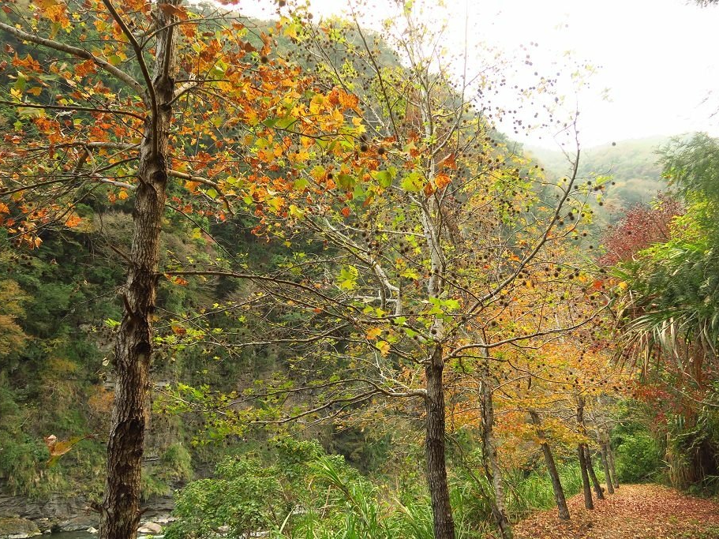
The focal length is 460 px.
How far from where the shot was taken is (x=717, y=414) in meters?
7.09

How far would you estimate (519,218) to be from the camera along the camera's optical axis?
6.43m

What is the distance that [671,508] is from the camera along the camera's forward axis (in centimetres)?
1140

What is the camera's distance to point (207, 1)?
385 centimetres

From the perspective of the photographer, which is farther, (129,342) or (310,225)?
(310,225)

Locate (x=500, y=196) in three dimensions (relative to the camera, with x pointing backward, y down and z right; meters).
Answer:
(-5.45, -0.87, 1.68)

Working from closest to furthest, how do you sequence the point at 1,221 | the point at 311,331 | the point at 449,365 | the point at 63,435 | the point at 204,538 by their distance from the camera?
the point at 1,221, the point at 311,331, the point at 449,365, the point at 204,538, the point at 63,435

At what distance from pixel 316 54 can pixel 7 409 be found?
16353 mm

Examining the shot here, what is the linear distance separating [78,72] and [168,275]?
4.87ft

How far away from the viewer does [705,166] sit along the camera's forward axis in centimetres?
499

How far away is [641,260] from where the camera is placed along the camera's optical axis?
5.95 m

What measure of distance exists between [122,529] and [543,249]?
10952 millimetres

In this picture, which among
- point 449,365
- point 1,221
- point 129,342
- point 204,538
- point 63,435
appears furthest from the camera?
point 63,435

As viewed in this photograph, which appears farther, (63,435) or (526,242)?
(63,435)

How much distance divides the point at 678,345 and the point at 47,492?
57.3 ft

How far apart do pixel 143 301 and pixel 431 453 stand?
11.7 feet

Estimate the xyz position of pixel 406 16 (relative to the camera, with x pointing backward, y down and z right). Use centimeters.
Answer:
(-567, -310, 58)

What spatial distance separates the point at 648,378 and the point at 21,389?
18.9 metres

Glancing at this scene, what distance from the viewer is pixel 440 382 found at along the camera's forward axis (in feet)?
15.9

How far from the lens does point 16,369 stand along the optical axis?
1643 centimetres

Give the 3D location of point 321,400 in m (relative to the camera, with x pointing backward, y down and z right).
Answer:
(-5.19, 1.47, -0.42)

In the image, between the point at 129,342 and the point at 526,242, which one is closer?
the point at 129,342

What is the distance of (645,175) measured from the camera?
161 feet
